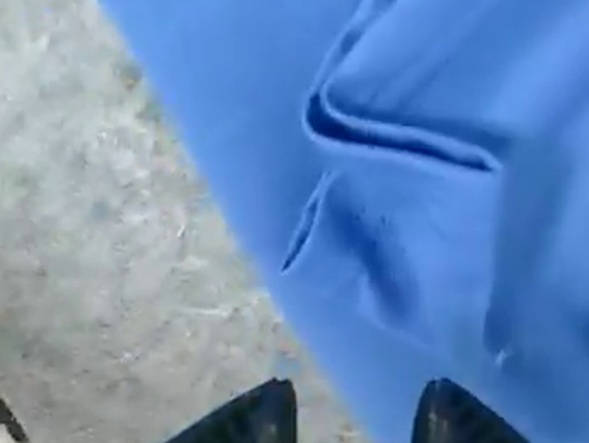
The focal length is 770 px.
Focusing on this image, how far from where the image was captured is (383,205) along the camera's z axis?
0.630 ft

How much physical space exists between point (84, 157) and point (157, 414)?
0.082 m

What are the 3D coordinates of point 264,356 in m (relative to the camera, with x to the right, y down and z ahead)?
(-0.009, 0.039, 0.221)

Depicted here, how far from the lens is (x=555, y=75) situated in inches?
6.73

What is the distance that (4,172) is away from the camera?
21.2 cm

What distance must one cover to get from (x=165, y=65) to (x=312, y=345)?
0.084 metres

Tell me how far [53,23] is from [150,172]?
0.041 metres

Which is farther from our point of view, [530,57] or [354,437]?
[354,437]

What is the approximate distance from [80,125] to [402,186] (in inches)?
3.27

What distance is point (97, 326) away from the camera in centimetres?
22.6

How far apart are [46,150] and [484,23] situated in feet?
0.376

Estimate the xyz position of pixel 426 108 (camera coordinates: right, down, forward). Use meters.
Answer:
(0.031, -0.026, 0.180)

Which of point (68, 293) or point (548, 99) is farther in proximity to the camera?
point (68, 293)

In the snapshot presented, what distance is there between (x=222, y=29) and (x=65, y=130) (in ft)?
0.166

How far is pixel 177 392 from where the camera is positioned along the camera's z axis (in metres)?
0.231

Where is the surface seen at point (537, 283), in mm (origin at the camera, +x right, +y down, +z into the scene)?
(62, 16, 193)

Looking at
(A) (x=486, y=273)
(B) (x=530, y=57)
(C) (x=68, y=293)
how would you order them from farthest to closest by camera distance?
(C) (x=68, y=293) > (A) (x=486, y=273) > (B) (x=530, y=57)

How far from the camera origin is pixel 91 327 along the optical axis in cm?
22.7

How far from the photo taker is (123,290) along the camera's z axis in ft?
0.722

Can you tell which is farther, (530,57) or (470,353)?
(470,353)

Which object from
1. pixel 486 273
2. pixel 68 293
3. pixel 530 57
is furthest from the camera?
pixel 68 293

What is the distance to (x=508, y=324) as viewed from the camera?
198 mm

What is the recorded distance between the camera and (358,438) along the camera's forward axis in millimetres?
228
